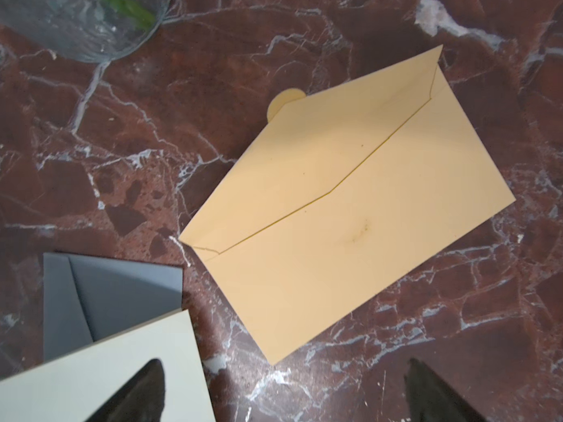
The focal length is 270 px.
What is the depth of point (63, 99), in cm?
21.0
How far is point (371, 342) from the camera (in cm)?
21.9
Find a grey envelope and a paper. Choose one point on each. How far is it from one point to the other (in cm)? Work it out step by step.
Grey envelope: at (103, 296), depth ≈ 22.1 cm
Paper: at (16, 417), depth ≈ 17.7 cm
Offset across the image ≈ 6.6 cm
Depth offset = 22.1 - 17.7 = 4.4 cm
Total distance = √(offset across the image² + depth offset²) = √(6.6² + 4.4²) = 7.9 cm
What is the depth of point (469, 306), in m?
0.214
